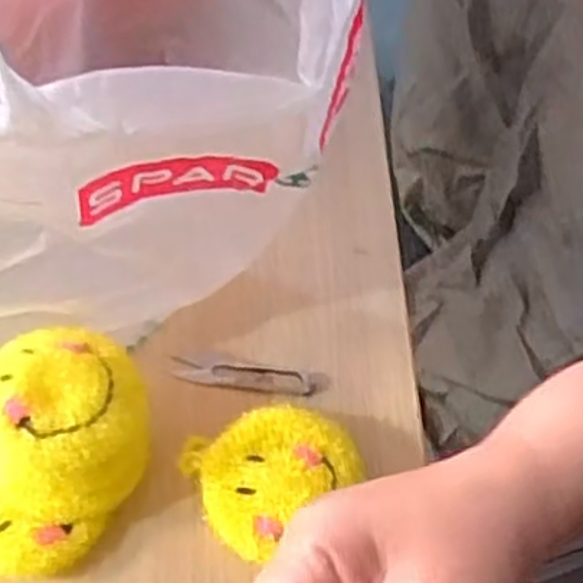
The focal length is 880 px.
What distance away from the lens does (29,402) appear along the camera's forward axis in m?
0.572

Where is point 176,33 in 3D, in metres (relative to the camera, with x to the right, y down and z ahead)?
(-0.114, -0.253, 0.887)

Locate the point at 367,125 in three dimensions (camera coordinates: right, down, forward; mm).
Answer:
(63, -137, 746)

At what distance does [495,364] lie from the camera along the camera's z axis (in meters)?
1.209

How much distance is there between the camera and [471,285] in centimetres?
122.8

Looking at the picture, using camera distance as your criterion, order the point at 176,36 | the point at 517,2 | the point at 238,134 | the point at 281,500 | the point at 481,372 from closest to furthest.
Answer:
the point at 238,134
the point at 281,500
the point at 176,36
the point at 481,372
the point at 517,2

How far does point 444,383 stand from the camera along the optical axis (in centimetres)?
133.0

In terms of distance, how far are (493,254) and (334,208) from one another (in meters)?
0.490

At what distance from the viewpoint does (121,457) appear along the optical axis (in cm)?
58.2

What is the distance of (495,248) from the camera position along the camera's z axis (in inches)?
46.66

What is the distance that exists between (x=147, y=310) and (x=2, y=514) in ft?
0.597

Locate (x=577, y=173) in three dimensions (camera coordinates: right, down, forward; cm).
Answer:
(31.1, -12.7, 97.5)

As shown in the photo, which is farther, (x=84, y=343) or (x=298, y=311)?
(x=298, y=311)

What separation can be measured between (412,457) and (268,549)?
15.8cm

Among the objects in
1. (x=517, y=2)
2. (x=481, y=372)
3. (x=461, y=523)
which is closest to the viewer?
(x=461, y=523)

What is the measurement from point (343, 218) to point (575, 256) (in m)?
0.365

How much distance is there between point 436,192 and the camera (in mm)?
1755

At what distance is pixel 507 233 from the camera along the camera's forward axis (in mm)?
1171

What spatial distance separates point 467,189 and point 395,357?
1.055 m

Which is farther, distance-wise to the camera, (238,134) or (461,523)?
(238,134)

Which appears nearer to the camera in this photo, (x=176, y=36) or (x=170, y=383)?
(x=170, y=383)

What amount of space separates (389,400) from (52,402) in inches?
10.60

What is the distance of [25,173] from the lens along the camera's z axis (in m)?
0.467
